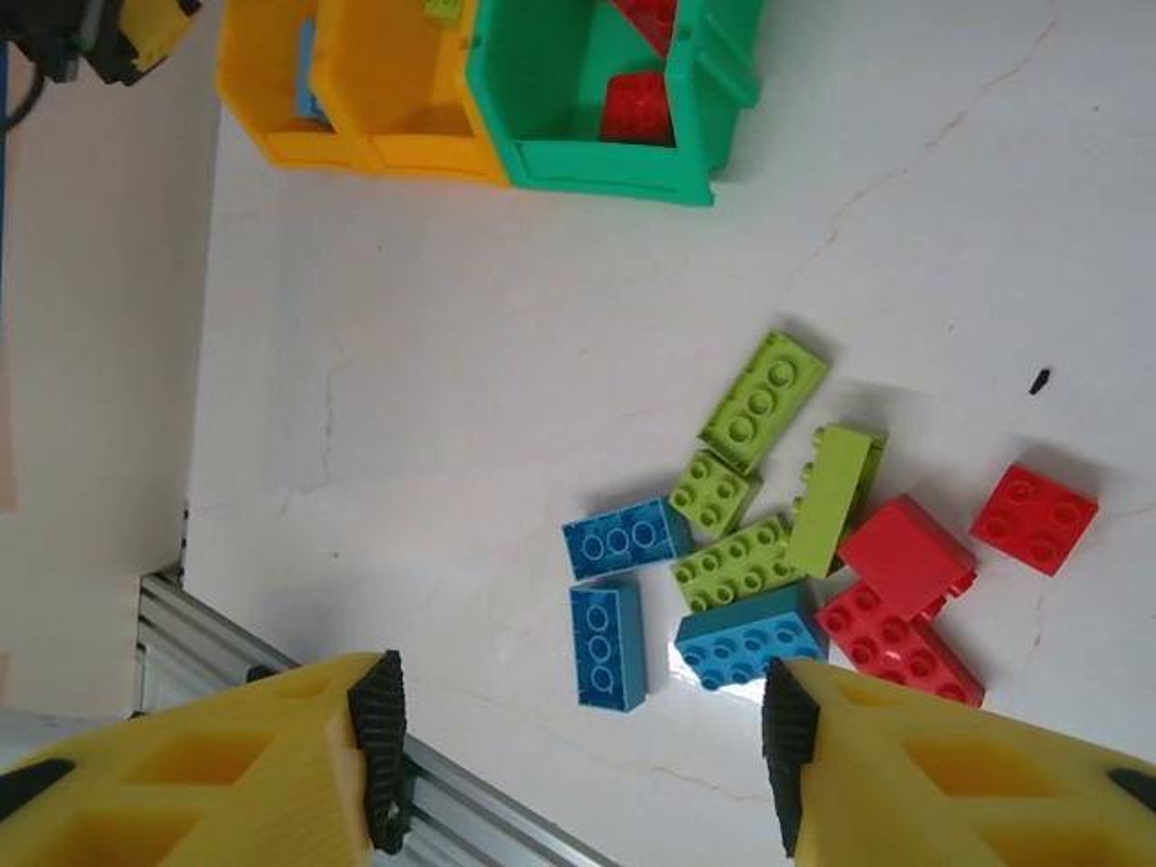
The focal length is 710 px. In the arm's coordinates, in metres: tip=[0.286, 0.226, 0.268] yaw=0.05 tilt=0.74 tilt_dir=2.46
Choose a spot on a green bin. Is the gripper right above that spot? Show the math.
Green bin: pixel (578, 163)
Going straight down, the gripper lands at: (904, 519)
Offset right in the picture ≈ -0.147 m
Offset up in the picture ≈ 0.169 m
Picture right, in the arm's axes = (cos(yaw), sin(yaw)) = (cos(0.05), sin(0.05)) = (0.999, 0.050)
Picture up, in the arm's axes = (-sin(yaw), cos(yaw)) = (-0.050, 0.999)
Move = offset right × picture right + offset up × picture up = -0.147 × (0.999, 0.050) + 0.169 × (-0.050, 0.999) = (-0.155, 0.161) m
Target = tip + move = (0.286, 0.226) + (-0.155, 0.161) = (0.131, 0.387) m
Distance to move = √((-0.155)² + 0.161²) = 0.223 m
Lined up (within 0.02 m)? 0.223 ≥ 0.02, so no
